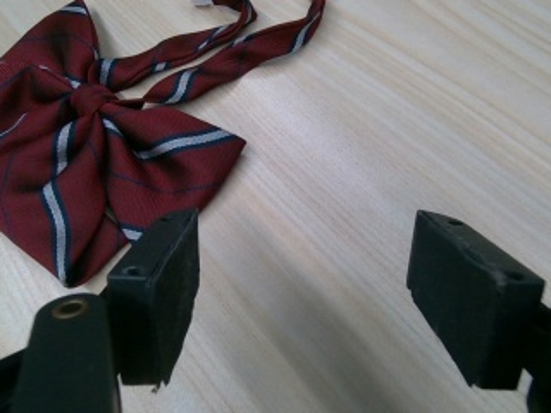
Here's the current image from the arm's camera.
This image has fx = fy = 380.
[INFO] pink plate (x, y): Not in this picture
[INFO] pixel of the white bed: Not in frame
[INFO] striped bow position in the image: (x=74, y=147)
